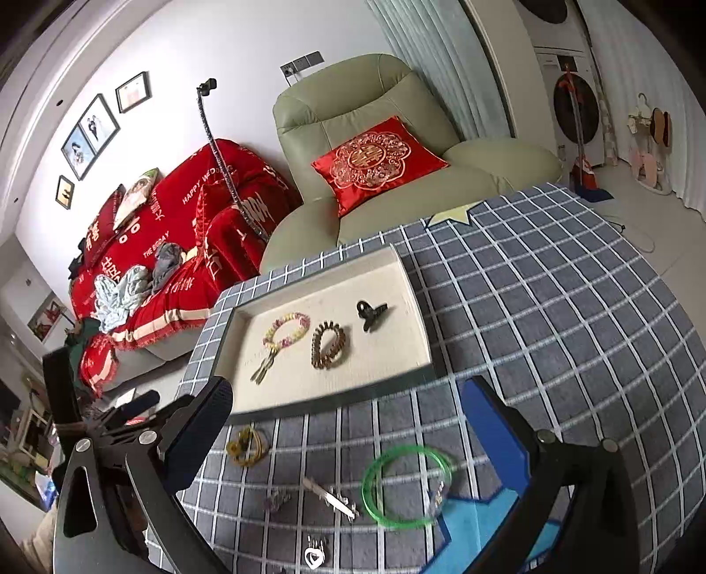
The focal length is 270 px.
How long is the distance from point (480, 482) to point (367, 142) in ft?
3.43

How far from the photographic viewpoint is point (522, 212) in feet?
1.16

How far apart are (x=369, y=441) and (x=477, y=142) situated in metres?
1.02

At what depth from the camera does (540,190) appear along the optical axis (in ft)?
1.21

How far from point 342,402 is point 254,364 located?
0.17m

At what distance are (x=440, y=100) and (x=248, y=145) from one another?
117.1 cm

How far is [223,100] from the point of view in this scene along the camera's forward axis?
1241 mm

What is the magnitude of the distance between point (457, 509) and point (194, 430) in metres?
0.20

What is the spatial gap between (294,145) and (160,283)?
3.369 feet

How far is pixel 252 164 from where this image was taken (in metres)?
1.36

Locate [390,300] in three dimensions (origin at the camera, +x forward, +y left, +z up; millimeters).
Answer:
(345, -58, 2)

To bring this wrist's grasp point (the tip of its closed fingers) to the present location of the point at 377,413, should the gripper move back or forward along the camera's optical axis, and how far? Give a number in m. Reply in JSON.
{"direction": "forward", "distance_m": 0.116}

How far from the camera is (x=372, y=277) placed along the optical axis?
15.55 inches

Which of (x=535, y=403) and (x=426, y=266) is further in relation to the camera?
(x=426, y=266)

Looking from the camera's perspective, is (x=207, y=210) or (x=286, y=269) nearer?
(x=286, y=269)

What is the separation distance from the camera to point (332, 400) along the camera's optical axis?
0.25m

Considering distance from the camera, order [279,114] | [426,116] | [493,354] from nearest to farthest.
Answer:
1. [493,354]
2. [426,116]
3. [279,114]

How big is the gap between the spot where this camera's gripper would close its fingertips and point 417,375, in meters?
0.12

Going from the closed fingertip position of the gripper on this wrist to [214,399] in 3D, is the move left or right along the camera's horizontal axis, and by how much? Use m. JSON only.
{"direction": "left", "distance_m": 0.049}

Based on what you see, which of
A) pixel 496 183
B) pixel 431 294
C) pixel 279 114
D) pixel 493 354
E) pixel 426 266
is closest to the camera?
pixel 493 354

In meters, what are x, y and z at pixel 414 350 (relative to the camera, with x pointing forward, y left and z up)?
(0.277, -0.072, -0.052)

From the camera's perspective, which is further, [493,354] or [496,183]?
[496,183]

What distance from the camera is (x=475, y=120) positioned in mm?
875

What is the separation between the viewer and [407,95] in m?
0.94

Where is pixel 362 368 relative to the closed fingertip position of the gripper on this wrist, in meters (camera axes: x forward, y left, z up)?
(0.159, -0.017, -0.035)

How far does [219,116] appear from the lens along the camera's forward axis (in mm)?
1302

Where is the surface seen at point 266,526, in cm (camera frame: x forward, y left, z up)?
(19.3, 7.9, -22.3)
